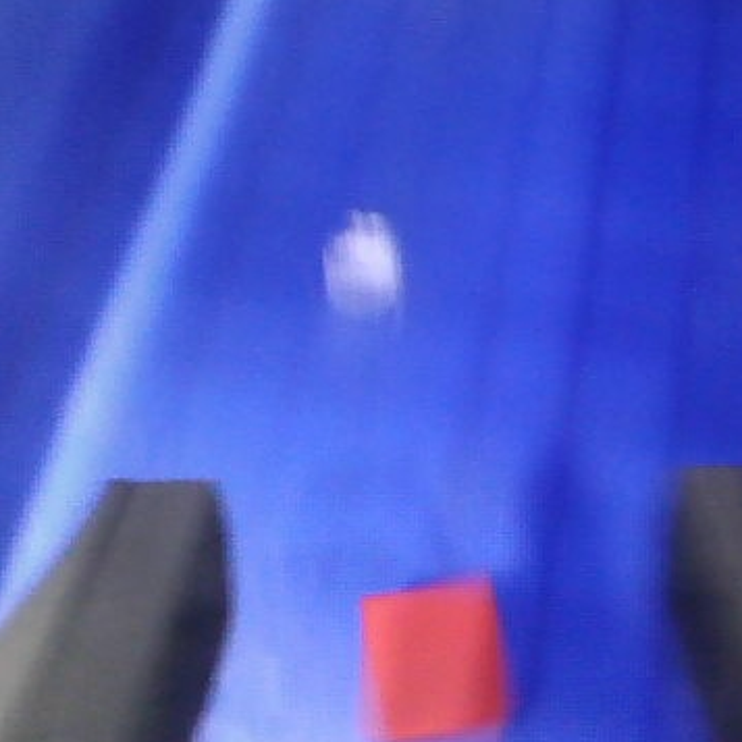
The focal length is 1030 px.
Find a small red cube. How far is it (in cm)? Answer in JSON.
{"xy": [437, 678], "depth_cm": 29.1}
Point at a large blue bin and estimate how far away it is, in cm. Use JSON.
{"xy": [701, 92], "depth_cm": 40.6}
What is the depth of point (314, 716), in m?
0.299
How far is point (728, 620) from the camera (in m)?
0.091
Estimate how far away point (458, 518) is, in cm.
32.5
